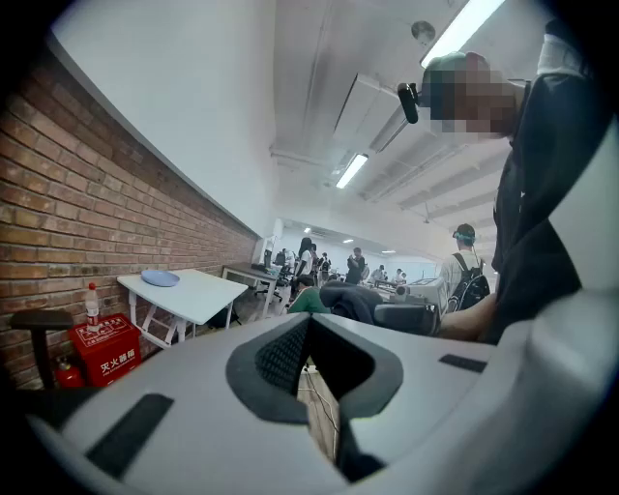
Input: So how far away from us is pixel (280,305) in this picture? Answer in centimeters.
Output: 305.8
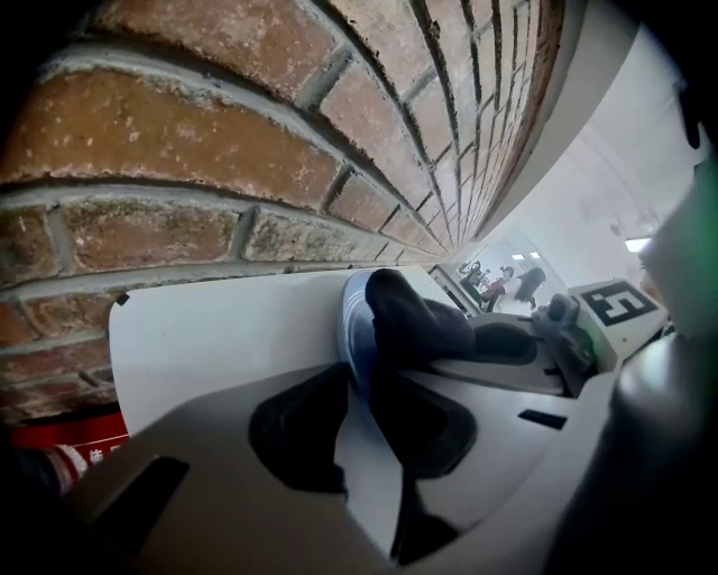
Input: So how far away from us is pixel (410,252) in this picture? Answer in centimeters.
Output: 46.5
